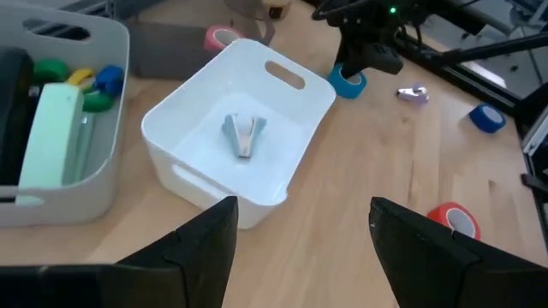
Operator: What 3D move, in the hand's own frame, puts the fingertips on the white bin near (x=233, y=86)?
Robot: 7.0 cm left / 1.6 cm up / 29.4 cm forward
Operator: need to line up on the pink roll near (x=221, y=34), how much each way
Robot: 9.5 cm left / 8.8 cm up
Operator: Measured only along the gripper's pointing direction, how far away from the fingertips is the pink roll near (x=221, y=34)?
Robot: 36.3 cm
